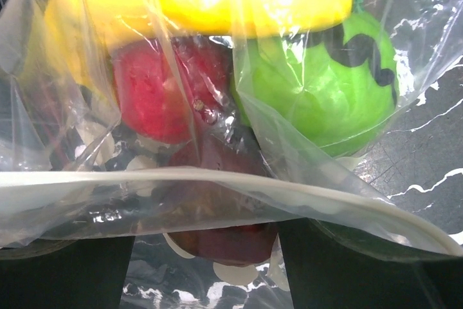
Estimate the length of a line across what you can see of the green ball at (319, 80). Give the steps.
True size: about 5.5 cm
Edges: (308, 35), (339, 155)
Size in the image = sqrt((339 - 308)^2 + (155 - 35)^2) = 124 px
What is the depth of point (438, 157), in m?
0.168
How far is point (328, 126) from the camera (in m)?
0.118
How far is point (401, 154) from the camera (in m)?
0.173
